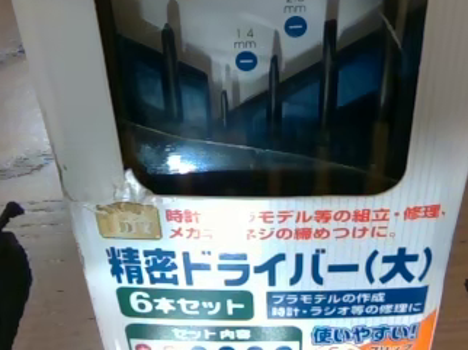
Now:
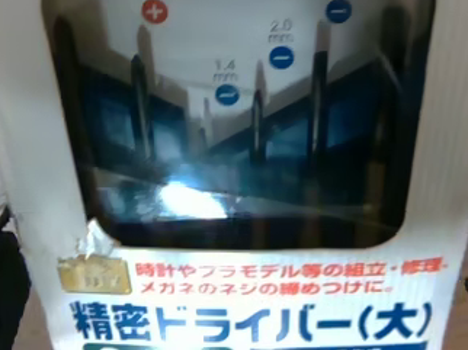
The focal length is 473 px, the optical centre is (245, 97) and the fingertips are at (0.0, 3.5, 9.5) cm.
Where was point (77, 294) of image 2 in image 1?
[113, 239]
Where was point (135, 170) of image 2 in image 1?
[165, 127]
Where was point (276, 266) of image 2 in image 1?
[291, 212]
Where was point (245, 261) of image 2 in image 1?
[263, 207]
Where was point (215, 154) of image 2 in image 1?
[236, 114]
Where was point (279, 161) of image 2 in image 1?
[294, 120]
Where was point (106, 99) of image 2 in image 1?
[140, 64]
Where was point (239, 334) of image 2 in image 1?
[257, 278]
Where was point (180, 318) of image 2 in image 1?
[205, 262]
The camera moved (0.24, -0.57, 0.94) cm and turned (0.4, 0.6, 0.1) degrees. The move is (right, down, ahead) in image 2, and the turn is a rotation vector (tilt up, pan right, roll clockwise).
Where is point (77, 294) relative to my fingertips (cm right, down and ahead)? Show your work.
In image 1: (113, 239)
Lens distortion: small
With the camera's turn undone = (113, 239) rotated by (-0.4, -0.6, -0.1) degrees = (108, 243)
Parallax in y = 243 - 294 = -51 px
Pixels from centre = 243 - 97 = 146 px
Depth = (focal length * move down - pixels from centre * move ahead) / parallax = (473 * (-0.57) - 146 * 0.94) / (-51) = (-269.61 - 137.24) / (-51) = -406.85 / (-51) = 8.0 cm
Right of the camera = (x - centre x) * depth / focal length = (77 - 245) * 8.0 / 473 = -2.8 cm
Down from the camera = (y - centre y) * depth / focal length = (294 - 97) * 8.0 / 473 = 3.3 cm
From the fingertips = (right, down, depth) - fingertips = (-2.8, 3.3, 8.0) - (0.0, 3.5, 9.5) = (-2.8, -0.2, -1.5) cm
If I closed now, would that point be between the fingertips? maybe
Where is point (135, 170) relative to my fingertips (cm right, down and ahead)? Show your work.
In image 1: (165, 127)
Lens distortion: small
With the camera's turn undone = (165, 127) rotated by (-0.4, -0.6, -0.1) degrees = (160, 131)
Parallax in y = 131 - 170 = -39 px
Pixels from centre = 131 - 97 = 34 px
Depth = (focal length * move down - pixels from centre * move ahead) / parallax = (473 * (-0.57) - 34 * 0.94) / (-39) = (-269.61 - 31.96) / (-39) = -301.57 / (-39) = 7.7 cm
Right of the camera = (x - centre x) * depth / focal length = (135 - 245) * 7.7 / 473 = -1.8 cm
Down from the camera = (y - centre y) * depth / focal length = (170 - 97) * 7.7 / 473 = 1.2 cm
From the fingertips = (right, down, depth) - fingertips = (-1.8, 1.2, 7.7) - (0.0, 3.5, 9.5) = (-1.8, -2.3, -1.8) cm
If I closed now, would that point be between the fingertips? no
